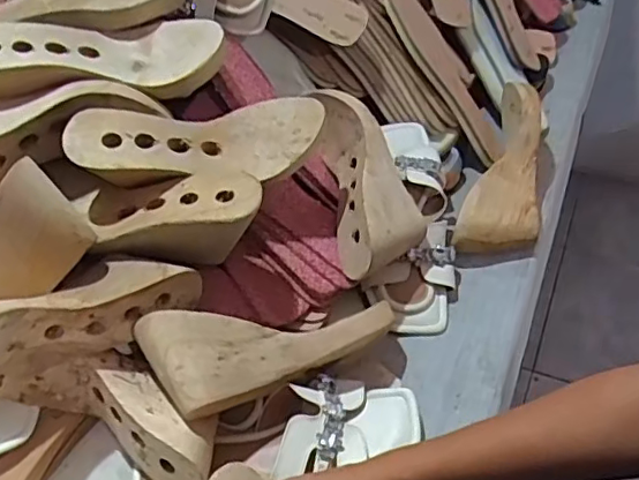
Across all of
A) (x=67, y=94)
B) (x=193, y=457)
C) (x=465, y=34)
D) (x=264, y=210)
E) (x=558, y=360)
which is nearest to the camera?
(x=193, y=457)

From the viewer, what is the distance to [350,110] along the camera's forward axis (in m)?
0.664

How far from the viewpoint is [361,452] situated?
53.7 centimetres

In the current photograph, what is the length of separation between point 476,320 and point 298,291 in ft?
0.587

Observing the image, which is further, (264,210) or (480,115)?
(480,115)

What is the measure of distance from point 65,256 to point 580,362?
124.6 centimetres

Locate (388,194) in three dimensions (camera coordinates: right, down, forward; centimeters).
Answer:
(6.7, -4.4, 63.0)

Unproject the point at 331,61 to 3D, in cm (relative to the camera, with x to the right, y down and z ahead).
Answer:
(1.4, -20.2, 73.5)

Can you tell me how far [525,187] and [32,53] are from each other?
508 millimetres

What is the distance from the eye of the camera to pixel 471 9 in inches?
32.77

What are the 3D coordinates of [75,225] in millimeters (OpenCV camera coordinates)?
(-199, -12, 530)

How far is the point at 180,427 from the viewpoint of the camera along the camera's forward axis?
1.716ft

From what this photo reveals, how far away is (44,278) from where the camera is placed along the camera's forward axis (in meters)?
0.537

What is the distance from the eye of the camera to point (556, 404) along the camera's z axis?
1.399 feet

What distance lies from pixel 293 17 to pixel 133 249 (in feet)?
1.007

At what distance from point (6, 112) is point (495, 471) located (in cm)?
47.5

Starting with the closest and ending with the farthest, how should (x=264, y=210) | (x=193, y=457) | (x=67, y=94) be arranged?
(x=193, y=457)
(x=67, y=94)
(x=264, y=210)

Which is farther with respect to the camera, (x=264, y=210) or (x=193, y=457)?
(x=264, y=210)

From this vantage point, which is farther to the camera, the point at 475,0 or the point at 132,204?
the point at 475,0

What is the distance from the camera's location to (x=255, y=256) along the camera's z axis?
0.642 meters

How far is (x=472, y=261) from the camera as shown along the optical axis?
704mm

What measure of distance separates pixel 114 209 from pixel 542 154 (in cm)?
52.7

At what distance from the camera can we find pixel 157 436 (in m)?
0.513
